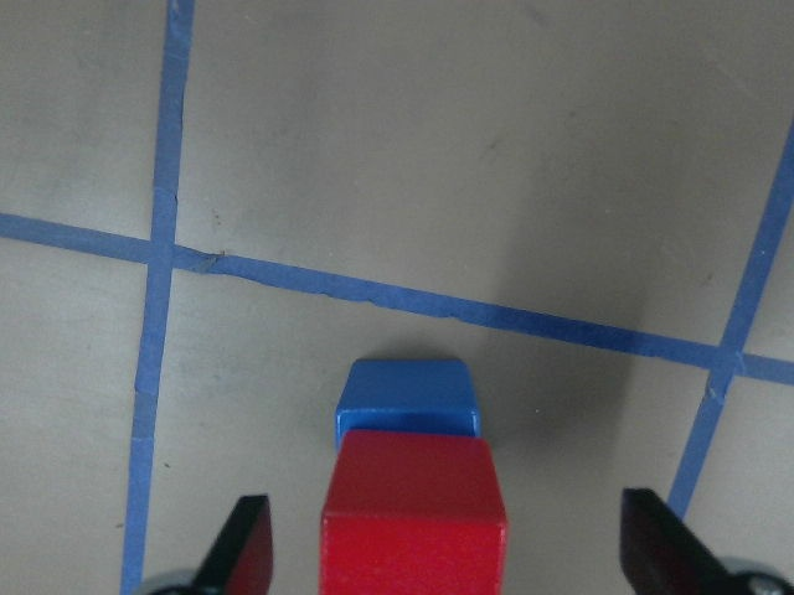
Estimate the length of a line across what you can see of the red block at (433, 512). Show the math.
Real size ≈ 4.8 cm
Edges: (323, 512), (504, 512)
Apparent size = 504 - 323 = 181 px
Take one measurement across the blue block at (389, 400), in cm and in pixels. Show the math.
Real size ≈ 4.8 cm
Edges: (339, 404), (473, 394)
Apparent size = sqrt((473 - 339)^2 + (404 - 394)^2) = 134 px
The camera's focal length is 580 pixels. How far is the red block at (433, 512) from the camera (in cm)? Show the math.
Distance from the camera = focal length * real size / apparent size = 580 * 4.8 / 181 = 15.4 cm
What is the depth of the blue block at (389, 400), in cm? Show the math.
Distance from the camera = focal length * real size / apparent size = 580 * 4.8 / 134 = 20.8 cm
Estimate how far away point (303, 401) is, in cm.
24.7
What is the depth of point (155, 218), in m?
0.230
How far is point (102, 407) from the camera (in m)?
0.250
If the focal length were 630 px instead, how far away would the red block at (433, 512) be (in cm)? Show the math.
Distance from the camera = focal length * real size / apparent size = 630 * 4.8 / 181 = 16.7 cm
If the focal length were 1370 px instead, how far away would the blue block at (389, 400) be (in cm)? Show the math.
Distance from the camera = focal length * real size / apparent size = 1370 * 4.8 / 134 = 49.1 cm
